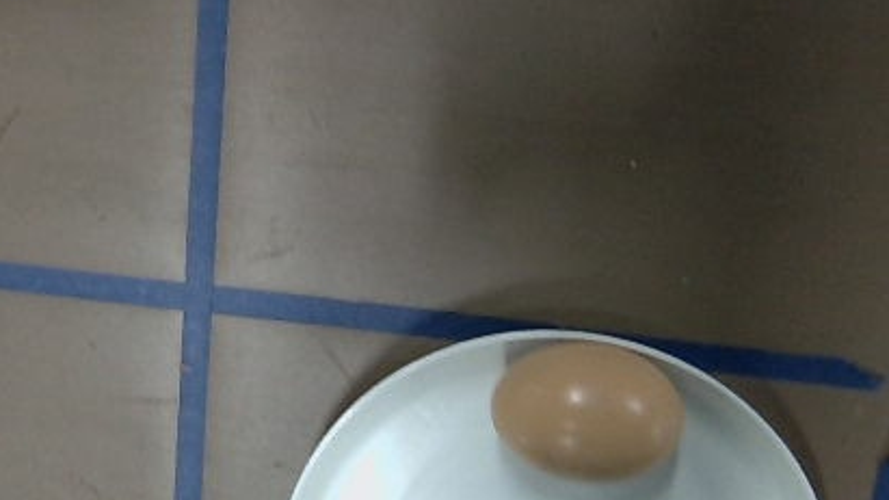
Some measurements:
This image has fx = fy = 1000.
### How far is the brown egg seen at (x=587, y=410) from me, looking through this camera? Answer in millimeters. Return JSON.
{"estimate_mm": 302}

### What's the minimum gripper opening that fits around the brown egg seen at (x=587, y=410)? Answer in millimeters. Return JSON.
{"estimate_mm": 57}

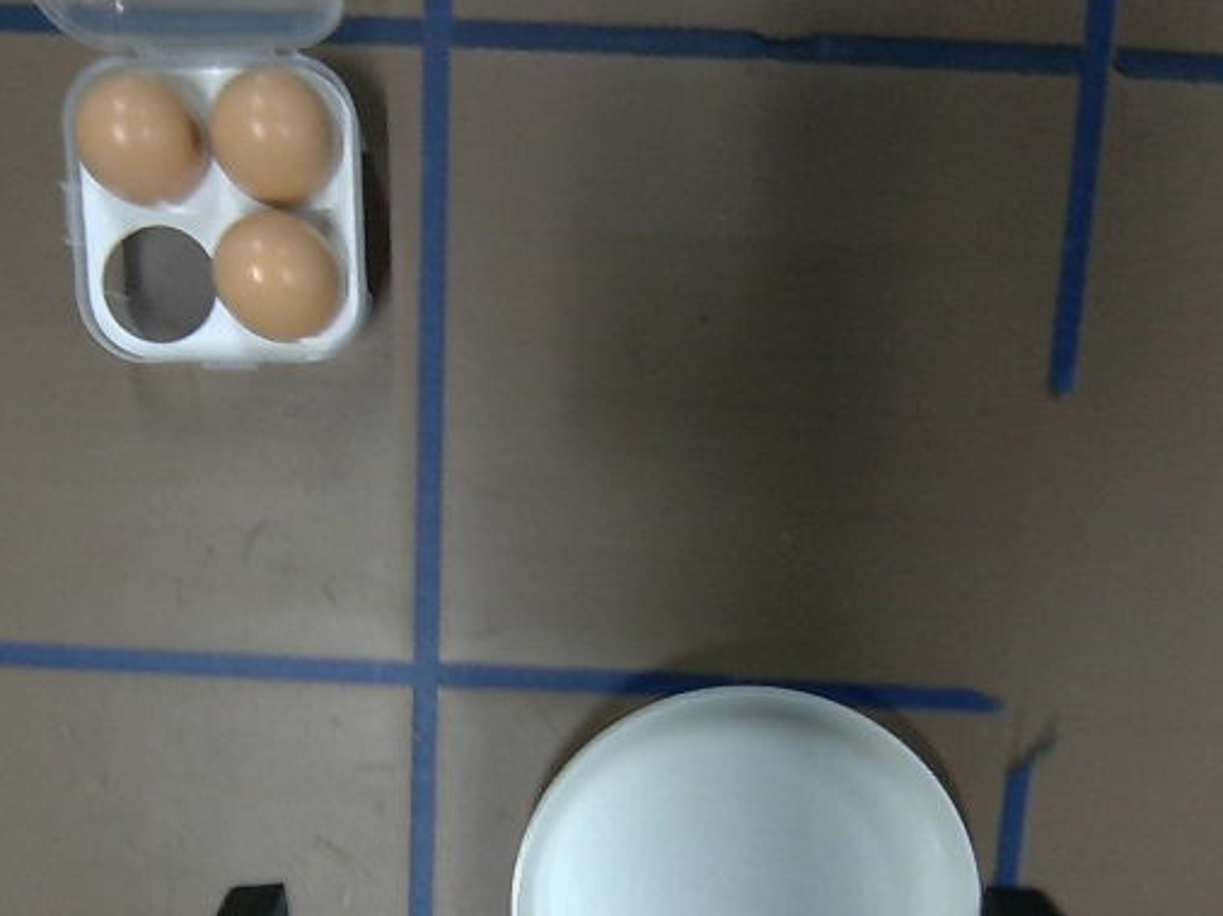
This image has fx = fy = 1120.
### How far is the white plate seen at (x=743, y=905) from me, looking through this camera? Answer in millimeters. Return JSON.
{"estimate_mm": 457}

### What's the minimum gripper opening that fits around the tan egg seen at (x=276, y=269)? Answer in millimeters. Return JSON.
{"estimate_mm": 45}

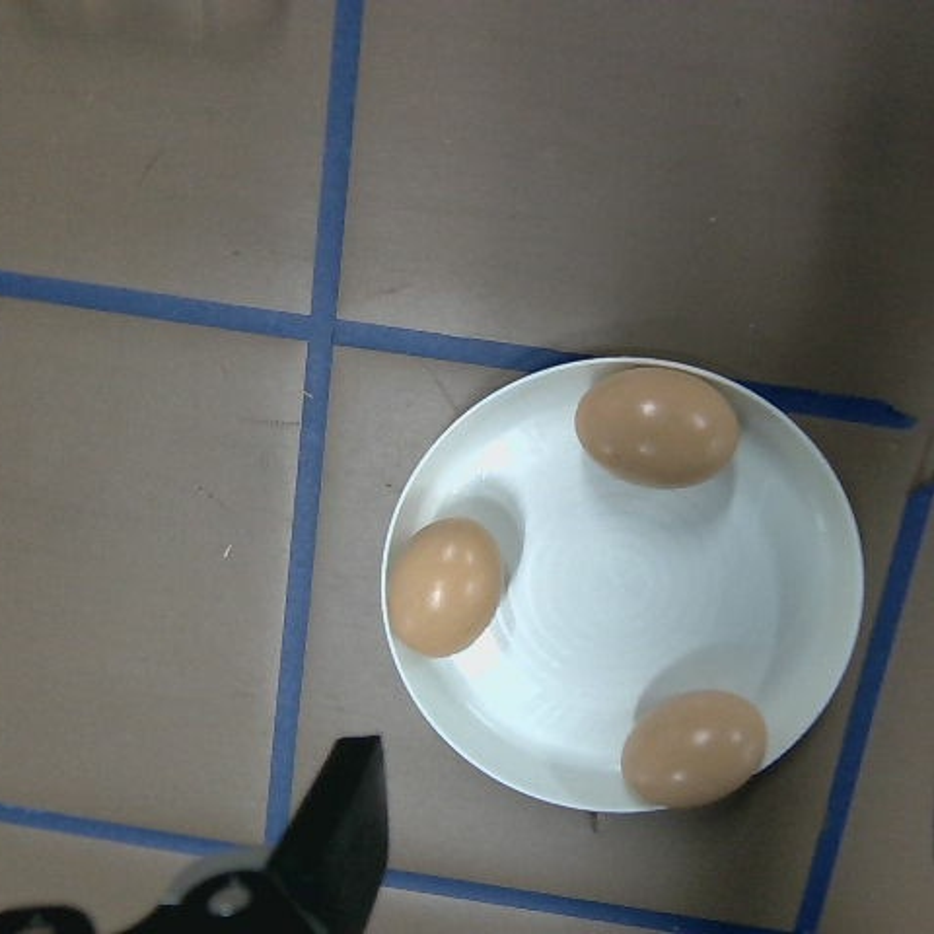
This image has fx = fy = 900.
### How far is the white plate seen at (x=646, y=594) from me, looking through this camera? Answer in millimeters. Return JSON.
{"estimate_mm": 361}

